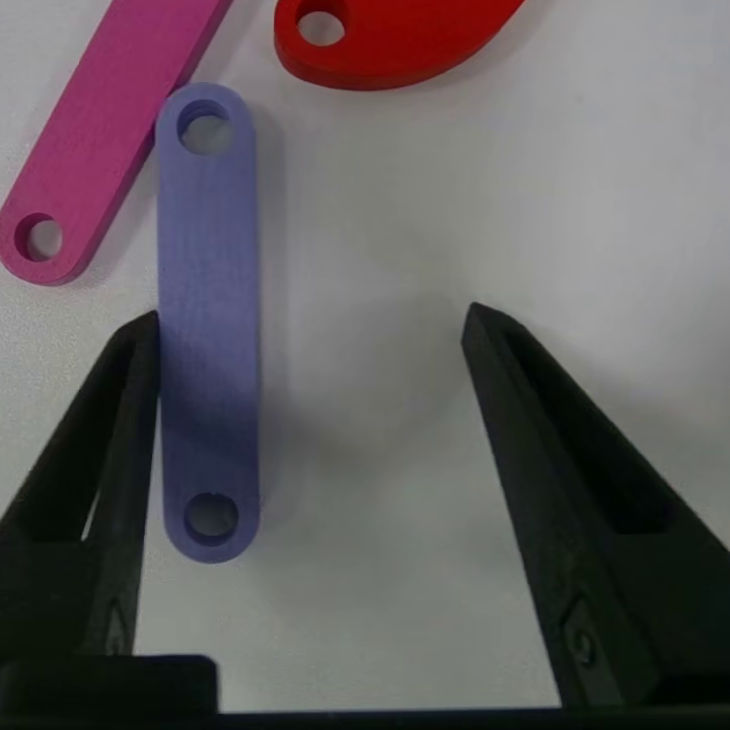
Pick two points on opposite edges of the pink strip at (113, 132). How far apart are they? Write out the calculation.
Actual span ≈ 1.7 cm
Edge pixels: (58, 102), (148, 151)
Span in the image = √((148 − 58)² + (151 − 102)²) = 102 px
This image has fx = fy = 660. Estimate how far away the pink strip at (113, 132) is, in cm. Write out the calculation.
Depth = focal length × actual span ÷ span in the image = 660 × 1.7 ÷ 102 = 11.0 cm
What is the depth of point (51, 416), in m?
0.118
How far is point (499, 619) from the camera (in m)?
0.115
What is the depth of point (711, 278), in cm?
11.1
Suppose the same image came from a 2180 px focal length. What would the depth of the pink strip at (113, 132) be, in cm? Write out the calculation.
Depth = focal length × actual span ÷ span in the image = 2180 × 1.7 ÷ 102 = 36.3 cm
